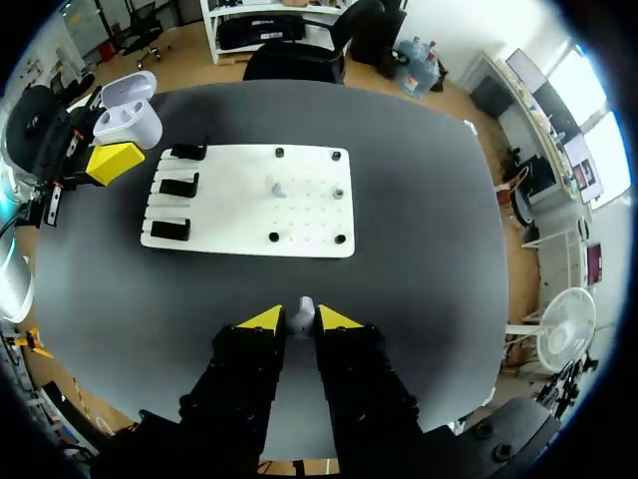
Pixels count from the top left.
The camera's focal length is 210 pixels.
### How far away does the surface at (295, 241) sit from the point where this was shot? No need to be exact.
Approximately 26 centimeters

### the surface at (348, 68) or the surface at (462, 241) nearer to camera
The surface at (462, 241)

### what is distance of the surface at (139, 297) to the camera
No need to be exact.
Approximately 22 centimeters

